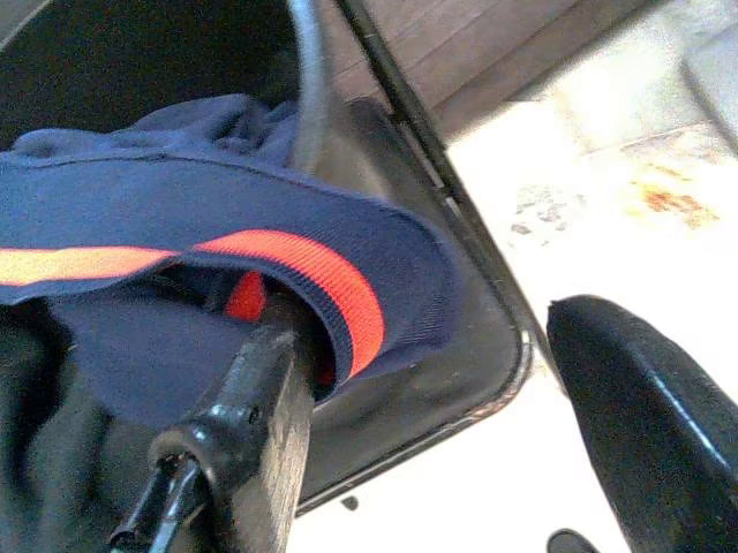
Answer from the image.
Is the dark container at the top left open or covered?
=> It is open, with fabric hanging over its edge.
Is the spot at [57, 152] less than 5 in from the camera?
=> nope
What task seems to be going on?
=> Handling a piece of clothing at a container
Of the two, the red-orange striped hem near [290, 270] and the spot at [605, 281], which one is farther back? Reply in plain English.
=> The spot at [605, 281].
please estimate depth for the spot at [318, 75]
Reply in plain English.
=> That's 6.6 in.
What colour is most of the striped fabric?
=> Most of the fabric is navy blue.
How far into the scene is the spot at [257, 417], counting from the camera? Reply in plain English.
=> Depth: 2.4 in.
